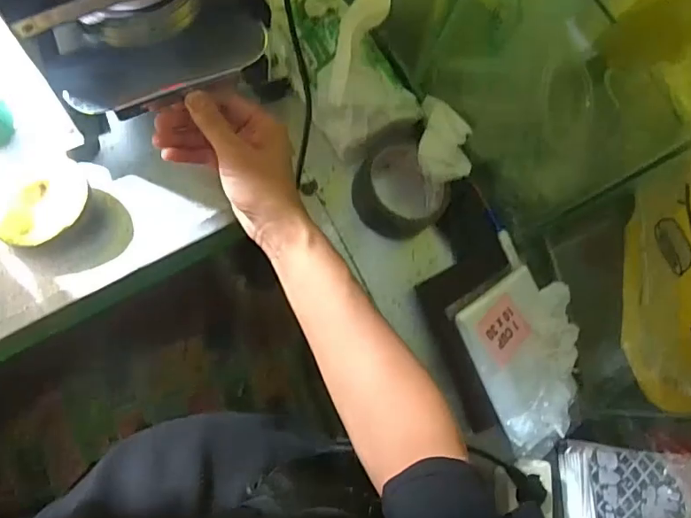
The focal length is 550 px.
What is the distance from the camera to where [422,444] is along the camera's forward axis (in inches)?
15.89

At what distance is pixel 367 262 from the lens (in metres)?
0.574

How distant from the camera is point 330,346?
442 millimetres

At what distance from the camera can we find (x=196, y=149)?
1.472 feet

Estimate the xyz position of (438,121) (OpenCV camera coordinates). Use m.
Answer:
(0.104, -0.143, 0.562)

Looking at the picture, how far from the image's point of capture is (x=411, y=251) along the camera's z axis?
1.924ft

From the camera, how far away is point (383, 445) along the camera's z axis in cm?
41.5

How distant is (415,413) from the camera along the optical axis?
40.9 cm

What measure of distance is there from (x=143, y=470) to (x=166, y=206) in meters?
0.294

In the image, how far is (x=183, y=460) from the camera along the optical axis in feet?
1.193

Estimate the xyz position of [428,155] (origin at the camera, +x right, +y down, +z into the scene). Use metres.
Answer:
(0.088, -0.103, 0.544)

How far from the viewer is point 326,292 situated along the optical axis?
437 millimetres

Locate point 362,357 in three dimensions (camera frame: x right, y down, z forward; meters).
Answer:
(0.015, 0.076, 0.429)
